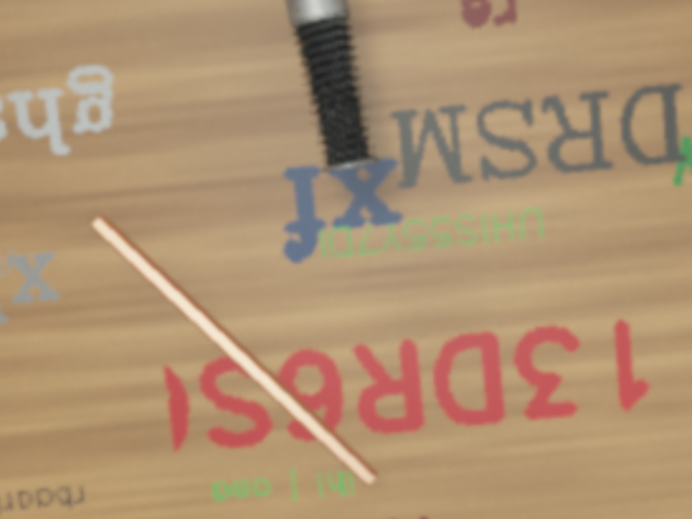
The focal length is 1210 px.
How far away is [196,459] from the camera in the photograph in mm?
213

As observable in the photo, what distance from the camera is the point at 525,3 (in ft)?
0.661

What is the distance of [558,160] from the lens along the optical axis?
0.204 meters

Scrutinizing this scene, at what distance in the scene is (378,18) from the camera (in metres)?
0.203

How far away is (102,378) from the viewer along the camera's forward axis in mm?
212

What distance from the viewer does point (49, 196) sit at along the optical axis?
20.9 cm

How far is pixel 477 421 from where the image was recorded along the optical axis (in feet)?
0.689
